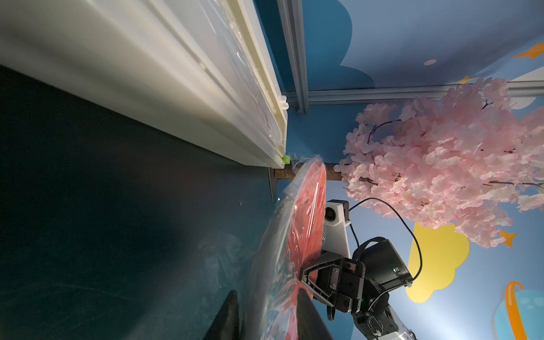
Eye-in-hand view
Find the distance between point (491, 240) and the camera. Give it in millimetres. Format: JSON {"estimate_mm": 463}
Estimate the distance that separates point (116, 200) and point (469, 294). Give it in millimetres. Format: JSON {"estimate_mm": 993}
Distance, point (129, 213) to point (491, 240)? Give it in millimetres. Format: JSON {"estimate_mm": 733}
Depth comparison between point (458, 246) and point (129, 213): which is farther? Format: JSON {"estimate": "point (458, 246)"}
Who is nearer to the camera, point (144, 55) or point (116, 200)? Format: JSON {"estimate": "point (144, 55)"}
